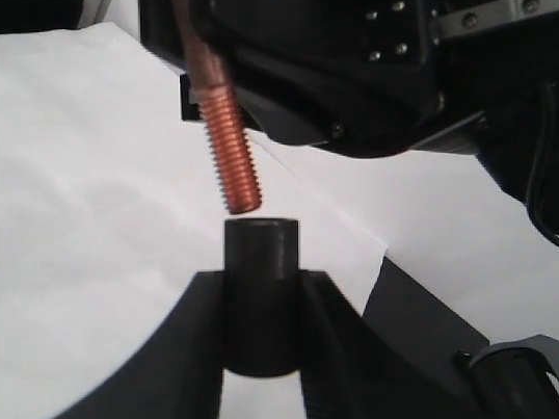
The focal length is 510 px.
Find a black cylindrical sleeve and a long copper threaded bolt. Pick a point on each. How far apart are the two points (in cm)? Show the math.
Black cylindrical sleeve: pixel (260, 252), depth ~ 10.9 cm
Long copper threaded bolt: pixel (230, 152), depth ~ 11.9 cm
Difference across the image ~ 2.3 cm
Depth difference = 11.9 - 10.9 = 1.0 cm
Total distance = sqrt(difference across the image**2 + depth difference**2) = sqrt(2.3**2 + 1.0**2) = 2.5 cm
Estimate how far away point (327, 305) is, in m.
0.097
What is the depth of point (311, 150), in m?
0.744
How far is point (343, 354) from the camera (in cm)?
8.1
